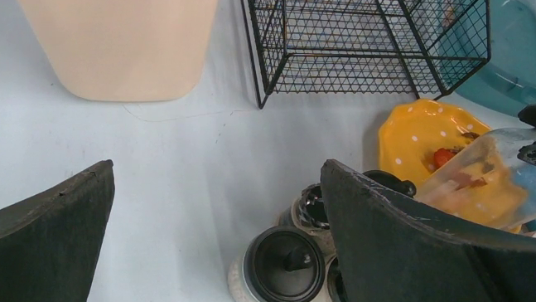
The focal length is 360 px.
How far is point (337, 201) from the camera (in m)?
0.128
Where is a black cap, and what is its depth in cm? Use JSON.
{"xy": [284, 264], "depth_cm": 27.2}
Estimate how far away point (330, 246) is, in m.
0.305
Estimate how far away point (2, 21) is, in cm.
48.4
